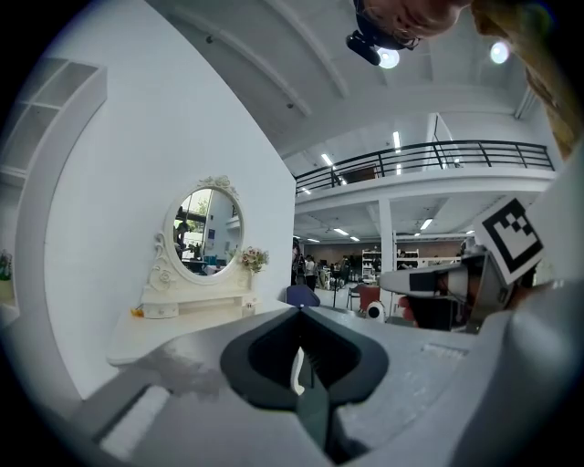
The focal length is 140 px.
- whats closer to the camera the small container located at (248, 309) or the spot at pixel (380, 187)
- The closer one is the small container located at (248, 309).
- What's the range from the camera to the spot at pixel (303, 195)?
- About 360 cm.
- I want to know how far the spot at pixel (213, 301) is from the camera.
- Looks like 74 cm.
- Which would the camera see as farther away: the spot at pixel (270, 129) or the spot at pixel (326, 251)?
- The spot at pixel (326, 251) is further.
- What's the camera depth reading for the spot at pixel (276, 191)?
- The camera is 132 cm from the spot at pixel (276, 191).
